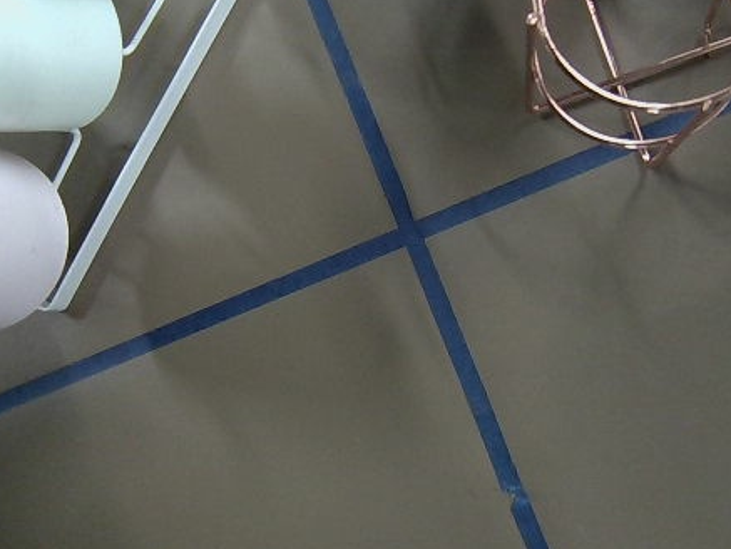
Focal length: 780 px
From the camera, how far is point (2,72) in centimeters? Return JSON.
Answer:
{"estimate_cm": 28.1}
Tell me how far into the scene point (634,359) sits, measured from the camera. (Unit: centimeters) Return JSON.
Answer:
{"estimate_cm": 35.7}
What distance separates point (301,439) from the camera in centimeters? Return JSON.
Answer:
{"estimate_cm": 38.7}
